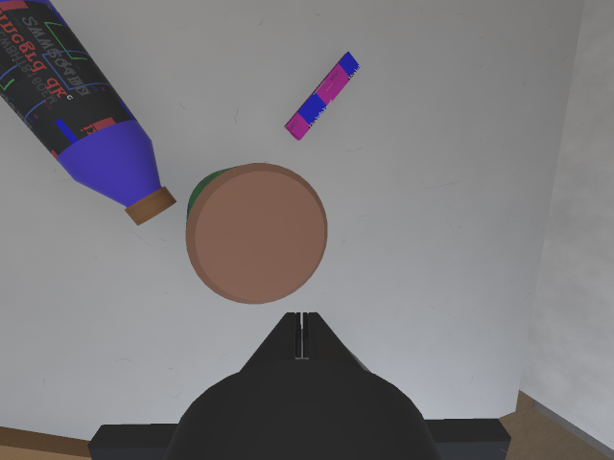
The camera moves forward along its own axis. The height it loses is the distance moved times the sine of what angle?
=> 66°
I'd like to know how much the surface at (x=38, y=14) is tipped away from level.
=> 44°
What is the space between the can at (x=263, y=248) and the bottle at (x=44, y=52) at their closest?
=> 8 mm
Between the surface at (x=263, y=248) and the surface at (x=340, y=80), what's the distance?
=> 184 mm
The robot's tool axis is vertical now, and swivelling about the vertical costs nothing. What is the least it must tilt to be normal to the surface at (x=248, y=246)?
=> 0°
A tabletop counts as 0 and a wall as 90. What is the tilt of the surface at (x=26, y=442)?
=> 90°
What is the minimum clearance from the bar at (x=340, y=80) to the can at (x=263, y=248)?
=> 48 mm
